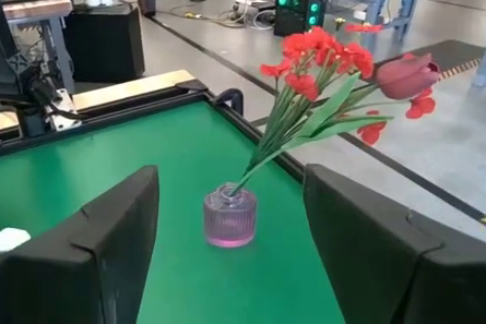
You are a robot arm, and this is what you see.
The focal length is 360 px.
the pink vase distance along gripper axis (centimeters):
28.1
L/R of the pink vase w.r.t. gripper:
right
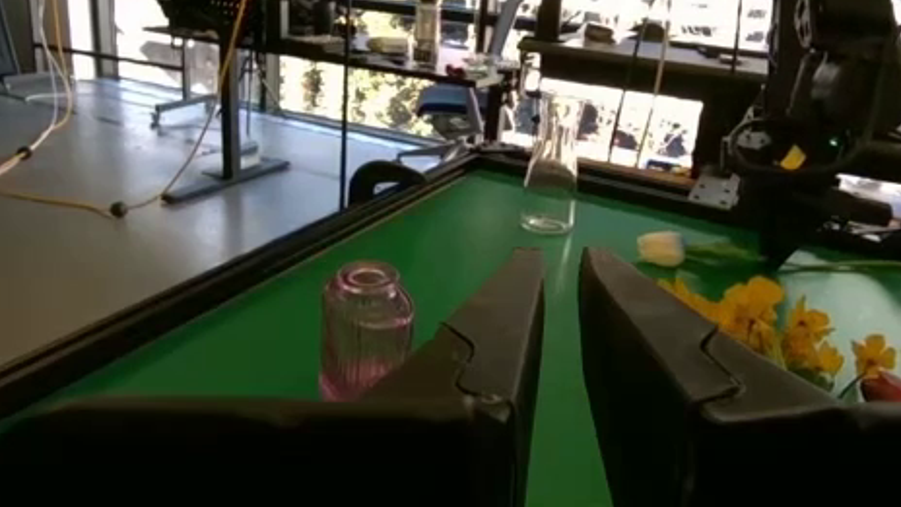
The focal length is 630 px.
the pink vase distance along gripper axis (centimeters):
18.7
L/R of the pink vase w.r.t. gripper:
left
